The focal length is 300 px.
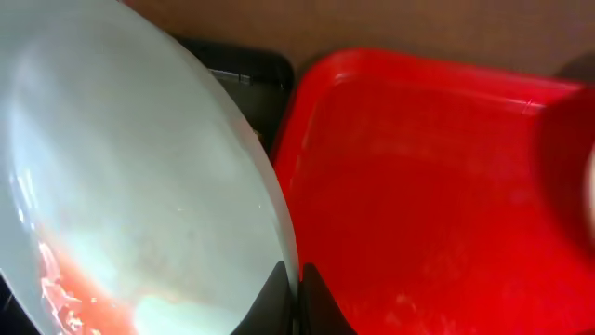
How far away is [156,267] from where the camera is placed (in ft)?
0.363

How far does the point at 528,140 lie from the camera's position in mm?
228

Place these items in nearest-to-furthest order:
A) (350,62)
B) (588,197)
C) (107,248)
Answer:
(107,248)
(588,197)
(350,62)

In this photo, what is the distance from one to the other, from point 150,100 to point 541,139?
26.9 centimetres

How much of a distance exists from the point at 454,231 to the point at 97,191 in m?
0.217

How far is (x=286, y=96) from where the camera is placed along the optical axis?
0.853 feet

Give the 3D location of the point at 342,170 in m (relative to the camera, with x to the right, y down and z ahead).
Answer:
(0.038, 0.003, 0.239)

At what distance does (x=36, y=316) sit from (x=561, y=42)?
1.321 feet

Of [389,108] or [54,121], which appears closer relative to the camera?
[54,121]

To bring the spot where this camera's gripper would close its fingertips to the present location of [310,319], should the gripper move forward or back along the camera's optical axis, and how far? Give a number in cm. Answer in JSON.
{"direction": "back", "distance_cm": 3.5}

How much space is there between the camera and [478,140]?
0.233 meters

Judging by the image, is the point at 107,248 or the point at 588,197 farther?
the point at 588,197

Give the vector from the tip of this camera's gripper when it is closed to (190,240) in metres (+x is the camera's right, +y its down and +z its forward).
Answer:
(-0.035, -0.010, 0.007)

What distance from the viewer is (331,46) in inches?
11.11

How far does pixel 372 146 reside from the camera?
0.794 feet

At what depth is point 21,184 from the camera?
125 mm

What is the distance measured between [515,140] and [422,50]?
0.108 meters

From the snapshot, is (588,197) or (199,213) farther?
(588,197)

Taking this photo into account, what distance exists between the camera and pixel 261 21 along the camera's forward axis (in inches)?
11.89

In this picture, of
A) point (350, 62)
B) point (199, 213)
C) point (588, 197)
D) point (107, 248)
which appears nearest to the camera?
point (199, 213)

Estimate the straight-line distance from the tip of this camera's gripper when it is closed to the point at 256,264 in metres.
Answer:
0.013

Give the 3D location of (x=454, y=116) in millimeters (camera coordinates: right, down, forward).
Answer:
(128, -40, 241)

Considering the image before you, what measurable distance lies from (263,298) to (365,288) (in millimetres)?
161

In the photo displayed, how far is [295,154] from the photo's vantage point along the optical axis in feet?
0.791

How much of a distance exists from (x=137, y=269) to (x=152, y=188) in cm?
3.6

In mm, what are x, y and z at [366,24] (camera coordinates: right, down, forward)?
(68, -135, 285)

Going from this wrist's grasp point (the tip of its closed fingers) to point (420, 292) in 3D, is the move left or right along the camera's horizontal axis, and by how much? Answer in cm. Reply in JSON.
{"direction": "right", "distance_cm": 8.6}
